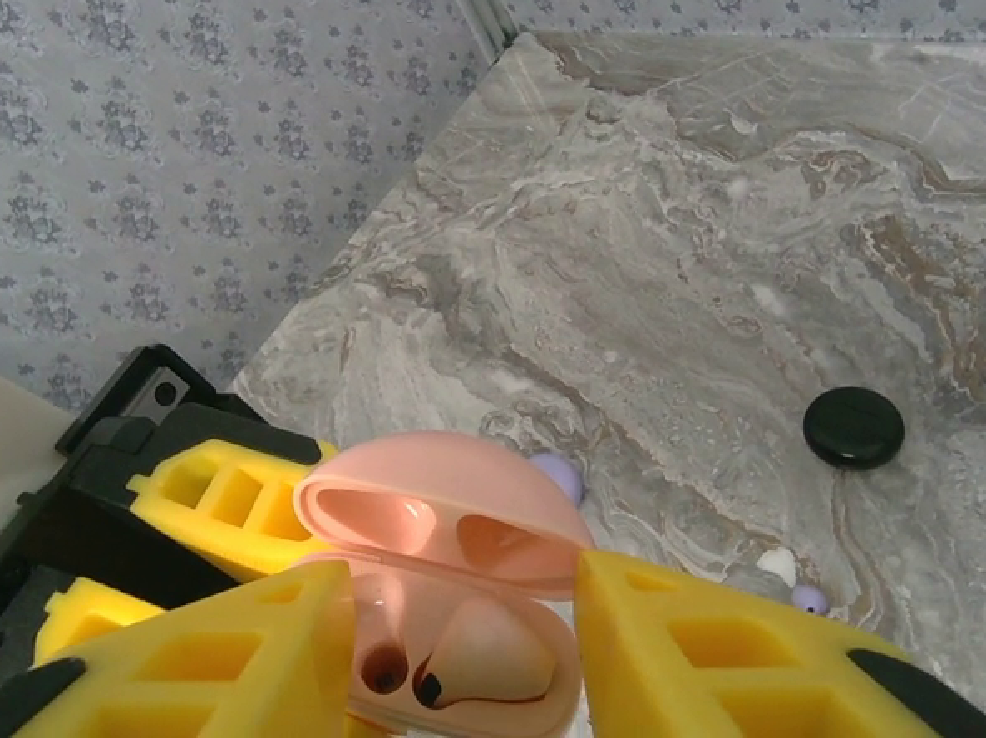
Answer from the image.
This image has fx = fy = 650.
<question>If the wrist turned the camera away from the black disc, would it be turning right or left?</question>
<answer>left</answer>
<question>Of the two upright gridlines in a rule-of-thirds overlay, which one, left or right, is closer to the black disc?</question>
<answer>right</answer>
